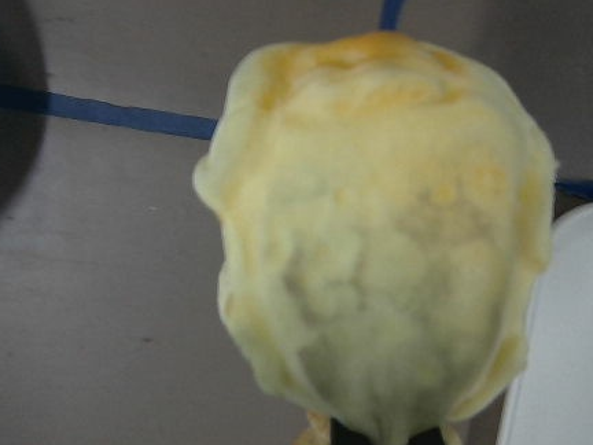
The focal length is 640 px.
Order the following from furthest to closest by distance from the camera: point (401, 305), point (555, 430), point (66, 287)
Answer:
point (555, 430) → point (66, 287) → point (401, 305)

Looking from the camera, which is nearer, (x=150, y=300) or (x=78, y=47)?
(x=78, y=47)

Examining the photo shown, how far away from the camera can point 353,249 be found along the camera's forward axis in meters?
0.130

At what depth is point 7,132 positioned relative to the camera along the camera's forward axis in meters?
0.296

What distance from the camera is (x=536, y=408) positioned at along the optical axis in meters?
0.336

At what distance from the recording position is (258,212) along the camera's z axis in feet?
0.449

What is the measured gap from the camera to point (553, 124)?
0.295 meters

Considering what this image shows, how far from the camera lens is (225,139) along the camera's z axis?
14.0 centimetres

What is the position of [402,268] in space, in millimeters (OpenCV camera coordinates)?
(22, 9, 129)

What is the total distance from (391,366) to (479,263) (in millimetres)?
28

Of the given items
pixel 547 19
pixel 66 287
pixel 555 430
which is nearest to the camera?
pixel 547 19

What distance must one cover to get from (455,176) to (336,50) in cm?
4.0

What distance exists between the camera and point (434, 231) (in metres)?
0.130

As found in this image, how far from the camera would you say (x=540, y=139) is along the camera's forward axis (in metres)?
0.152

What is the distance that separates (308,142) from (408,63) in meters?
0.028

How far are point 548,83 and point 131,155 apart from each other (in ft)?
0.646

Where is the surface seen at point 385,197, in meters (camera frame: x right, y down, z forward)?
(0.018, -0.005, 0.130)

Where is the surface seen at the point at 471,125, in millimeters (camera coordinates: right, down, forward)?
(37, -20, 132)

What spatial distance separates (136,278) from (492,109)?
22.5cm

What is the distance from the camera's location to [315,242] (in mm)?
132

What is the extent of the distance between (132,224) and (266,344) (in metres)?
0.189

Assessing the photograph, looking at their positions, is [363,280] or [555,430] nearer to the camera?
[363,280]

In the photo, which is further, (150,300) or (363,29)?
(150,300)
